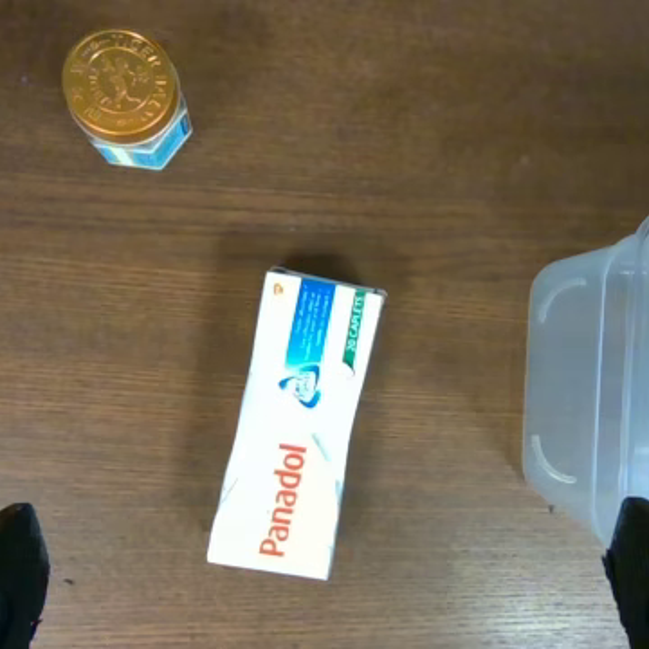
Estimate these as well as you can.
Which side edge of the image, left or right, would the gold lid reach first if pushed sideways along the shortest route out?
a: right b: left
b

Say someone nudges the gold lid straight toward the middle of the picture. Would it slide left or right?
a: left b: right
b

